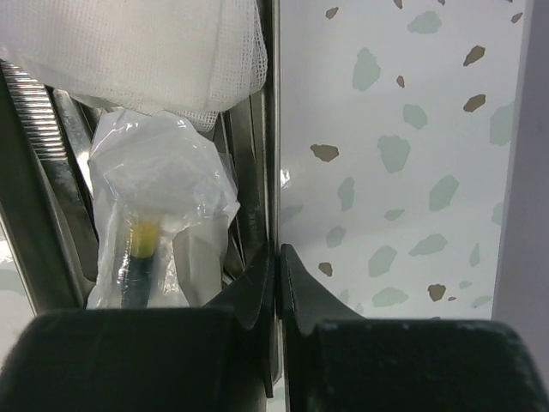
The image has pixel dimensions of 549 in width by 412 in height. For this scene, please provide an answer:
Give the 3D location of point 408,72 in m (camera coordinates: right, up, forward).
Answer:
(0.053, 0.058, 0.139)

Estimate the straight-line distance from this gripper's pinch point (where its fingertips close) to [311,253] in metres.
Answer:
0.02

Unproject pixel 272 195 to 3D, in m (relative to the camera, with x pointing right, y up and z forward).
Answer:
(-0.004, 0.007, 0.142)

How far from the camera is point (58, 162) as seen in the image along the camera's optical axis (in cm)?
12.5

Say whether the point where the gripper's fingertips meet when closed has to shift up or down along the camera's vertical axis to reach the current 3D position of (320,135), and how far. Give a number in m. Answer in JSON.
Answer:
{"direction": "up", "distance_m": 0.050}

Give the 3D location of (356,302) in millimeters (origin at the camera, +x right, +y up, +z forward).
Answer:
(41, -50, 184)

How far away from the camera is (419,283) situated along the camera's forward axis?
0.620 feet

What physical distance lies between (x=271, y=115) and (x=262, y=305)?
7.7 centimetres

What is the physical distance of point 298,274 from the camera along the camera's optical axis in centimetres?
10.6

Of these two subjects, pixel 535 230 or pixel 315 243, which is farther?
pixel 535 230

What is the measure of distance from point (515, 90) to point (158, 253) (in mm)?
171

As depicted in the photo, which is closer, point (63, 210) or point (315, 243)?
point (63, 210)

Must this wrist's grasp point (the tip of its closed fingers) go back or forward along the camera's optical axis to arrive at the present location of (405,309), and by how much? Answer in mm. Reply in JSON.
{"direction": "forward", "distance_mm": 45}

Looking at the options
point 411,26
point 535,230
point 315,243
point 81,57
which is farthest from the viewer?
point 535,230

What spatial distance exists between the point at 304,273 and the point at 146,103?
0.07 meters

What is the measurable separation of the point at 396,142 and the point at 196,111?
90 millimetres

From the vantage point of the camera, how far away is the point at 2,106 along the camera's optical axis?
0.369 feet

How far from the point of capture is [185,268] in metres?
0.12

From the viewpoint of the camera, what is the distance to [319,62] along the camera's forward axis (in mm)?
130

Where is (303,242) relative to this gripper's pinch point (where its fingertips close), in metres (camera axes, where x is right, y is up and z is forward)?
(0.012, 0.003, 0.012)

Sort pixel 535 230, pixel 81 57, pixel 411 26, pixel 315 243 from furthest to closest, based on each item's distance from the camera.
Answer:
pixel 535 230
pixel 315 243
pixel 411 26
pixel 81 57

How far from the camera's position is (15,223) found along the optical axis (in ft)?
0.41

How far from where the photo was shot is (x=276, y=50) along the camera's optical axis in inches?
4.80

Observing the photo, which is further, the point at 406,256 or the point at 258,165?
the point at 406,256

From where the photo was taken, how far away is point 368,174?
0.15m

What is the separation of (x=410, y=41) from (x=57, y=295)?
181 mm
